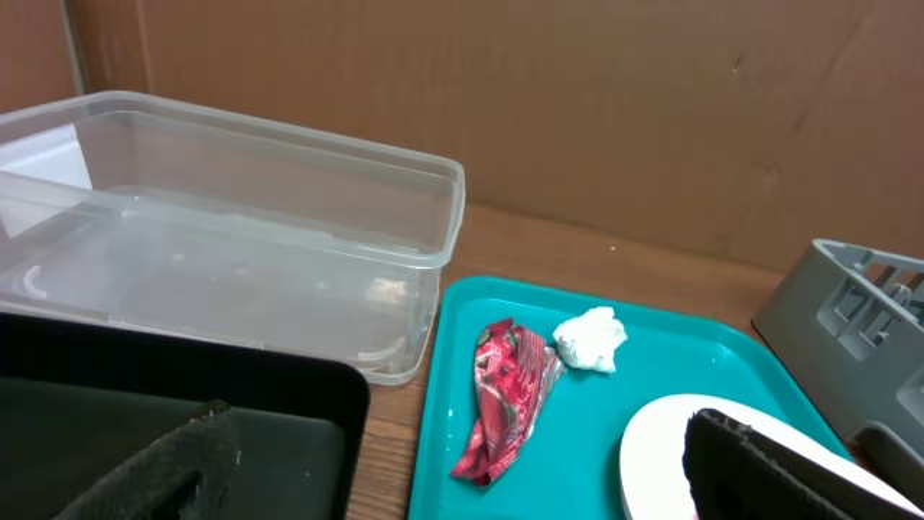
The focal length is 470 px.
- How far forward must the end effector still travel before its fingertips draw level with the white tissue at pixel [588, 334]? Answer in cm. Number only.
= 23.4
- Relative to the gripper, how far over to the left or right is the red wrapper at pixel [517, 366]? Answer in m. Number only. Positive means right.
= 0.039
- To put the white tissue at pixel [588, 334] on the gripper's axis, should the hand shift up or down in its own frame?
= down
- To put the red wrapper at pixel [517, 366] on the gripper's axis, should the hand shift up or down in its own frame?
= down
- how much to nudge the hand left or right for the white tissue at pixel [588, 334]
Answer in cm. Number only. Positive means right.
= 9.8
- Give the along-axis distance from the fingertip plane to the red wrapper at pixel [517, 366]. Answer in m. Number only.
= 0.198
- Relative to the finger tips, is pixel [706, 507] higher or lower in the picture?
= lower
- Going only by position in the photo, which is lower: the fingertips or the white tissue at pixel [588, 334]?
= the fingertips
